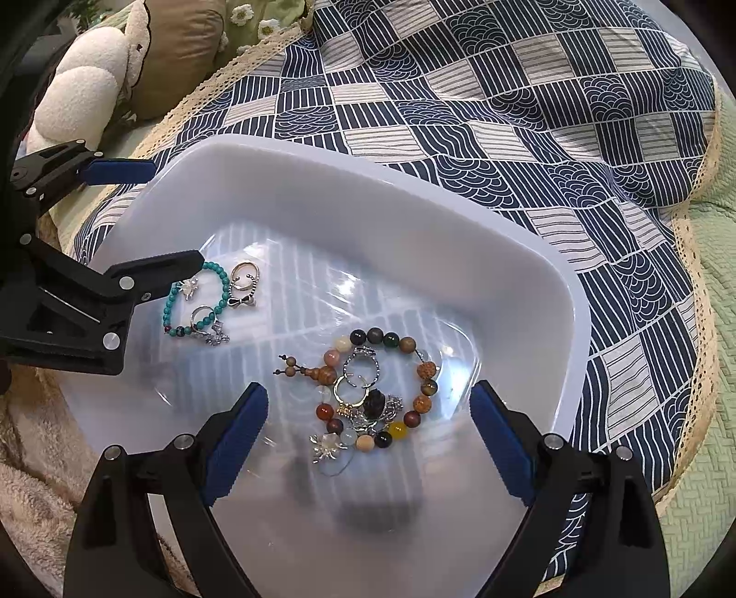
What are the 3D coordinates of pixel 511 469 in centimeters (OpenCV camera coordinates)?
(4.6, 5.2, 7.0)

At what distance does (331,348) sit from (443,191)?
111 mm

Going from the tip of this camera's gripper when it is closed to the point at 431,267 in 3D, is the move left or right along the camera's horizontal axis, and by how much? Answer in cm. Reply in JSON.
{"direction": "right", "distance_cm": 3.7}

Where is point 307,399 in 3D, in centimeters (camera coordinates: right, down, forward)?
(-3.5, 5.5, 15.9)

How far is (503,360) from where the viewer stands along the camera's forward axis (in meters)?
0.152

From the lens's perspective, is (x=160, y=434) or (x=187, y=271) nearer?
(x=187, y=271)

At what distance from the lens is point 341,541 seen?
12.5 centimetres

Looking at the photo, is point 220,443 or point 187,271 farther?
point 187,271

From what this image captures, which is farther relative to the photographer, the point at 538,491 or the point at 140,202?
the point at 140,202

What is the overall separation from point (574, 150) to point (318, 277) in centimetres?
39.2

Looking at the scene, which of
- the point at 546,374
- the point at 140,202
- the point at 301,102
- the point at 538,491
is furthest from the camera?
the point at 301,102

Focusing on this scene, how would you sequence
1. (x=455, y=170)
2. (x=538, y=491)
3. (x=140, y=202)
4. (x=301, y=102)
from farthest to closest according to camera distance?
(x=301, y=102), (x=455, y=170), (x=140, y=202), (x=538, y=491)

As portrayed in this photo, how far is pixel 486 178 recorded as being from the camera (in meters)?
0.236

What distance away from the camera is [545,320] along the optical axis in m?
0.121

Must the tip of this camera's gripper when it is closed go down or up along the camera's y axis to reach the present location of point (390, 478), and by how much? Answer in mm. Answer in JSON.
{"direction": "down", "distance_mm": 63}

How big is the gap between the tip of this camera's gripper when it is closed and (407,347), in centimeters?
4.3

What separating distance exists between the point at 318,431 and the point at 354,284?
0.319 feet

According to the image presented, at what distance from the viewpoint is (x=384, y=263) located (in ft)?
0.585

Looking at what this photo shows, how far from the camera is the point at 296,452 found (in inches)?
5.78

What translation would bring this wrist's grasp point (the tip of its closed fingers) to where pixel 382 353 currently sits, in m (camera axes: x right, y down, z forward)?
(0.009, -0.008, 0.039)

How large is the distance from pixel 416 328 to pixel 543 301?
80 mm

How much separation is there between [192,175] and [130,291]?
0.411 feet

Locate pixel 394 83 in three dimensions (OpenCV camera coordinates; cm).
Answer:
(4.3, -33.8, 32.9)

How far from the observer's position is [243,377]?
0.539ft

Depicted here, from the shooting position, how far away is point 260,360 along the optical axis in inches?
6.64

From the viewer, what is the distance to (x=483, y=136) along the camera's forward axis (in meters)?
0.269

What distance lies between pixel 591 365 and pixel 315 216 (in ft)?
0.711
